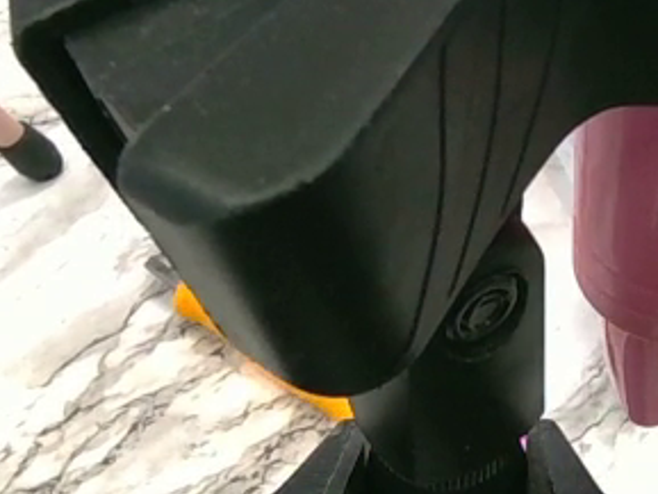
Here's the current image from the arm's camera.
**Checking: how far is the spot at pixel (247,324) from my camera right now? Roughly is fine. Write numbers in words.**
Sixty-two millimetres

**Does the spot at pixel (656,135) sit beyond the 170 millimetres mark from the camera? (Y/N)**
N

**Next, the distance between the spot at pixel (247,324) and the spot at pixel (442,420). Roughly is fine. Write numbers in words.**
Forty-seven millimetres

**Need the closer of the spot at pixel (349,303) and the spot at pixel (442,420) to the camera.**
The spot at pixel (349,303)

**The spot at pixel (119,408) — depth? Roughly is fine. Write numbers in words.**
Three hundred thirty-three millimetres

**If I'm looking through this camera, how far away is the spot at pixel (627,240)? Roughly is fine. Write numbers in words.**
One hundred twelve millimetres

